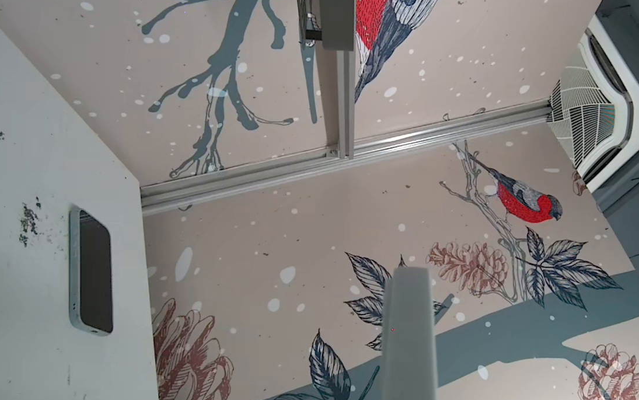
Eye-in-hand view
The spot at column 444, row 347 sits 70 centimeters from the camera.
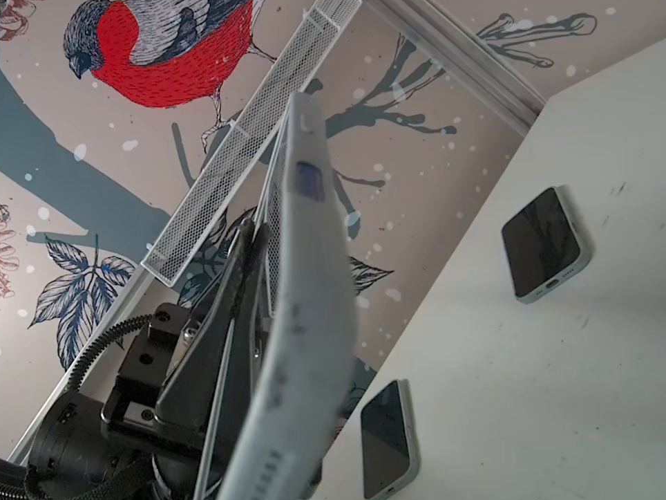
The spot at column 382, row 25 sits 82 centimeters from the camera.
